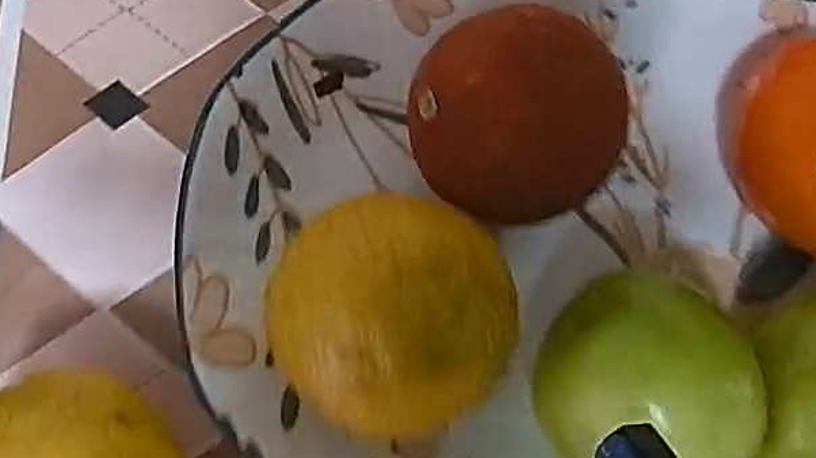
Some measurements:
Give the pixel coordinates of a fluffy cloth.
I can't spot any fluffy cloth.
